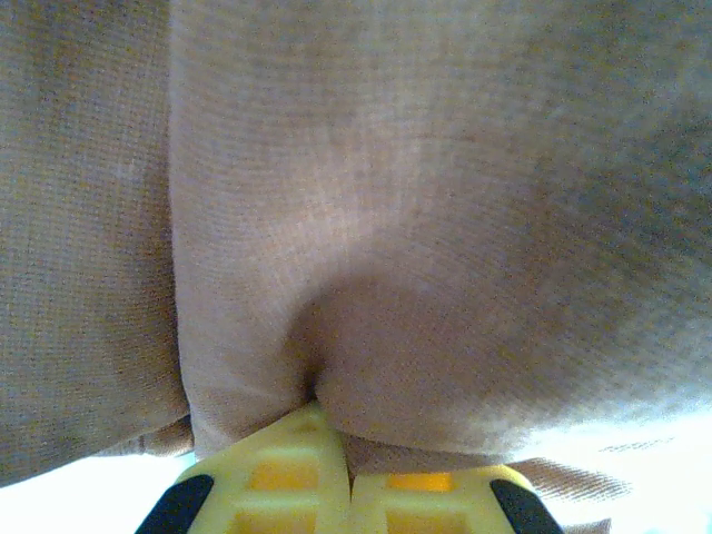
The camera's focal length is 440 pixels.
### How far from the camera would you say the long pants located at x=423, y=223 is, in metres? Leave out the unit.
0.060

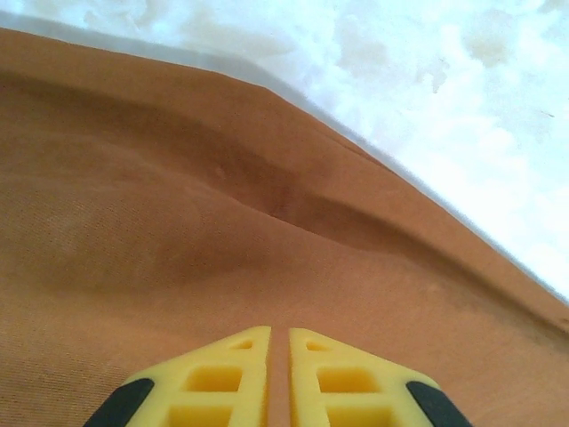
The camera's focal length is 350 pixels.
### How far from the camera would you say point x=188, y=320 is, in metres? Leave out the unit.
0.161

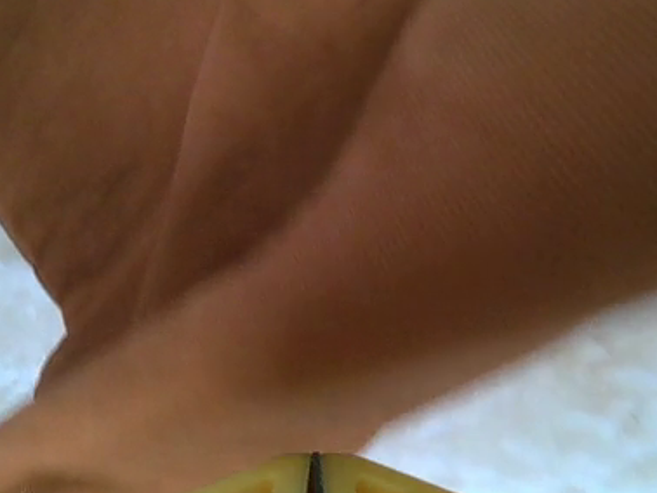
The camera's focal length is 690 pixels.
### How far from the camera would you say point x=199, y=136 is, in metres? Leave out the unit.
0.229

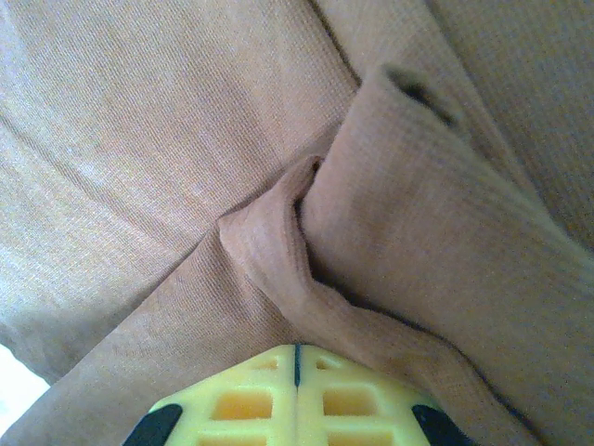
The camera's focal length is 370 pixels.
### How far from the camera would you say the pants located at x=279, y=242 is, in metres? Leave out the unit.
0.082

